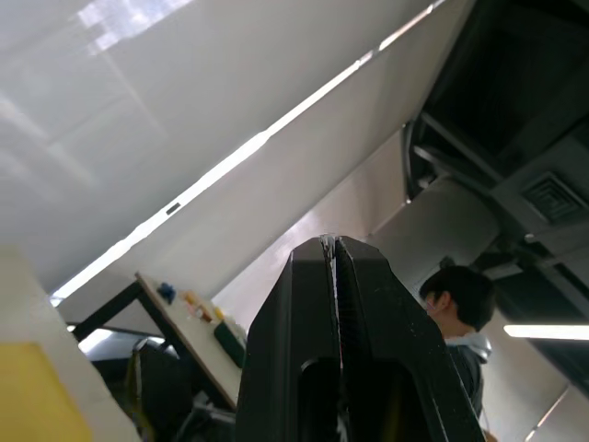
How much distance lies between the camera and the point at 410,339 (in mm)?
61

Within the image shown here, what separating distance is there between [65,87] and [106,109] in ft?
0.380

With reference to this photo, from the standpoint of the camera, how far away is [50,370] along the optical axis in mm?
550

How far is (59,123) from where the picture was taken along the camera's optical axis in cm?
91.0

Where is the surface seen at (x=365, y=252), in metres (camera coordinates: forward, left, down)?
(0.081, -0.016, 0.007)

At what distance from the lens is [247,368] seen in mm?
61

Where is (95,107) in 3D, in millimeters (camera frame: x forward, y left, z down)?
(943, 515, -299)

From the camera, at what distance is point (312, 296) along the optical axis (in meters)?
0.069

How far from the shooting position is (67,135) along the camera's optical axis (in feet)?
3.104

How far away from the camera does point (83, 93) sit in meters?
0.900

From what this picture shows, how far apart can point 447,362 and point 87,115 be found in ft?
3.580

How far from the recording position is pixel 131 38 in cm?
88.8

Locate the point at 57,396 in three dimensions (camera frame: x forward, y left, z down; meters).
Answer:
(0.521, 0.339, 0.253)

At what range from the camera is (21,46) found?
0.756m
